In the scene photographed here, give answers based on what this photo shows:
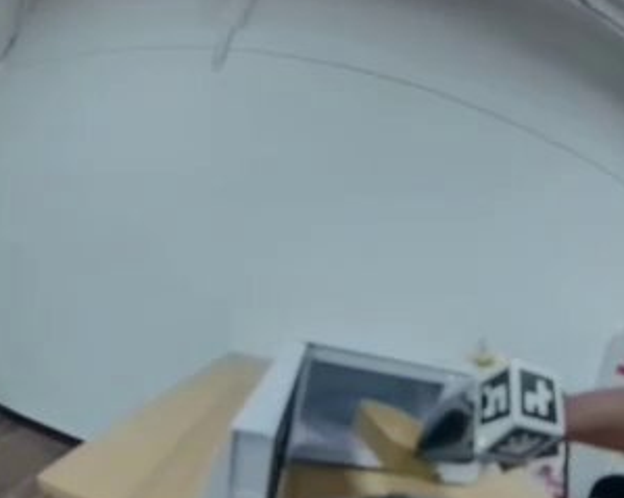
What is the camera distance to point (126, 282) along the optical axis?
142.7 cm

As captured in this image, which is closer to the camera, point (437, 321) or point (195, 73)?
point (437, 321)

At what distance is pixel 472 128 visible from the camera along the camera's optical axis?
4.860 ft

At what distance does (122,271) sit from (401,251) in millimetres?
1285

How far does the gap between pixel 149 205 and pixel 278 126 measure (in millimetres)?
683

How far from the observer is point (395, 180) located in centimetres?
143.8

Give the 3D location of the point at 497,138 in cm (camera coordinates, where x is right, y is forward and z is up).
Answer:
(91.0, 147.0, 61.8)

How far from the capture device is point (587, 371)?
4.016ft

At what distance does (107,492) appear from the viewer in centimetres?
34.7

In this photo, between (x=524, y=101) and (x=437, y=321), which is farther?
(x=524, y=101)

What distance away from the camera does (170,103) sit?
156.5 cm

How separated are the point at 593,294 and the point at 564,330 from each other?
293 mm

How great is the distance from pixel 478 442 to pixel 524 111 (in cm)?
187.6

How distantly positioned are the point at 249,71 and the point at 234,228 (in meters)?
0.795

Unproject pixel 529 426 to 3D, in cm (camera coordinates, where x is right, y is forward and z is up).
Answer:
(18.4, 19.6, -14.4)

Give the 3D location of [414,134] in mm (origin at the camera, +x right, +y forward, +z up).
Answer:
(463, 1478, 565)

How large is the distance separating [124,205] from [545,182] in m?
2.089

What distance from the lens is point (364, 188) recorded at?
4.705 feet

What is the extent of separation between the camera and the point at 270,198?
1443 mm

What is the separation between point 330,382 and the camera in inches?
29.89
